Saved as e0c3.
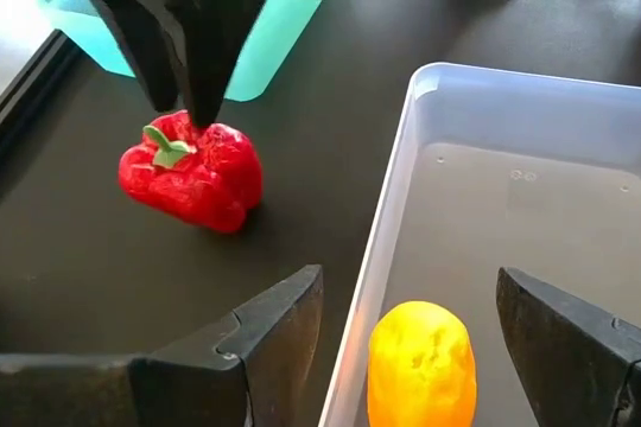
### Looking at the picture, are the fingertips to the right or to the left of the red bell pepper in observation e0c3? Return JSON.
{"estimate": "right"}

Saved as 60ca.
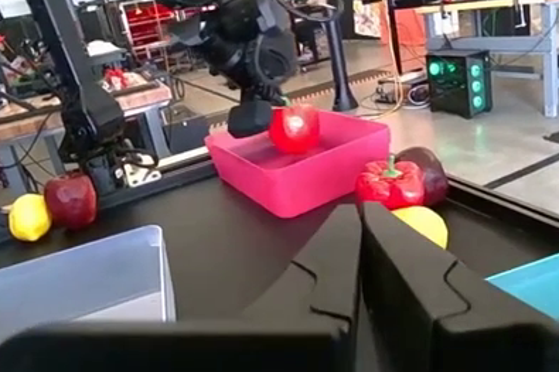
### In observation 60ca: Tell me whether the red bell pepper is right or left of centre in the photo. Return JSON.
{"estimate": "right"}

